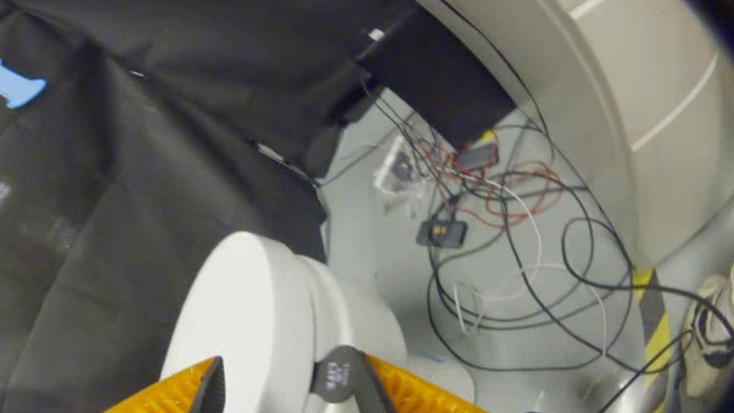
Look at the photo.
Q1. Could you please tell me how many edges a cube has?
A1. Twelve edges

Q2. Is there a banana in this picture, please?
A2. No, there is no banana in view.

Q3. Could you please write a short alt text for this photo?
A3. A gripper with orange fingers near a white rounded object, with black sheeting and tangled cables on a grey floor beyond.

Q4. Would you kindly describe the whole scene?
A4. A gripper's orange fingers are at the bottom edge, next to a smooth white object with a rounded top. Black sheeting fills much of the left, while black, red and white cables lie tangled on a grey floor to the right. A large pale curved surface, some yellow and black striped tape and part of a shoe are also visible on the right.

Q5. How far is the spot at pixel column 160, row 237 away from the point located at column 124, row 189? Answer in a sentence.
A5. The spot at pixel column 160, row 237 and the point located at column 124, row 189 are 182 millimetres apart.

